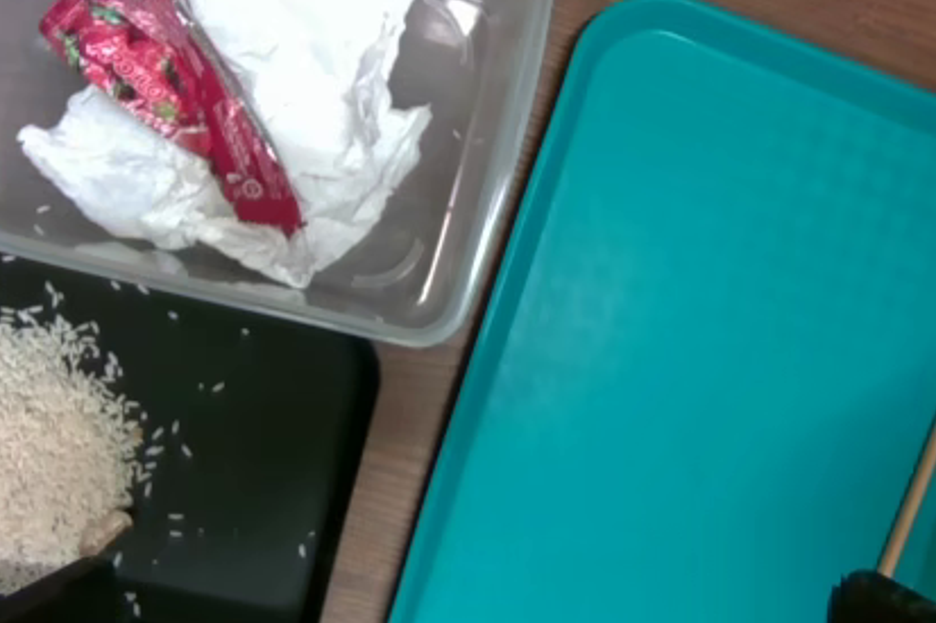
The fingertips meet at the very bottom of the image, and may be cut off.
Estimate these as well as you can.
Are my fingertips within 5 inches of the black tray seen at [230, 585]?
A) Yes B) No

B)

On the wrist camera, does the arm need to shift up or down to be pointed dead at the red wrapper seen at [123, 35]?
A) up B) down

A)

By how much should the gripper move forward to bring its tips level with the red wrapper?
A) 10.7 inches B) 19.8 inches

A)

Test item: indicate whether the red wrapper is located left or right of the gripper.
A) left B) right

A)

